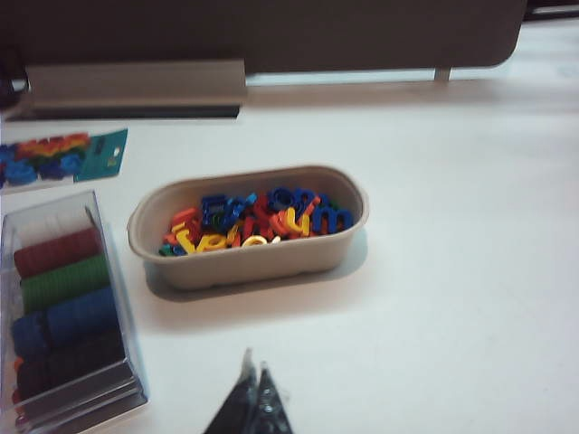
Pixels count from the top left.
Q1. How far does the camera sit from the spot at pixel <283, 101>? (in inches) No need to be exact.
A1. 26 inches

Q2. How far does the camera sit from the spot at pixel <121, 359>? (in inches) No need to be exact.
A2. 9 inches

Q3. How far does the camera sit from the spot at pixel <204, 116>? (in inches) No need to be exact.
A3. 24 inches

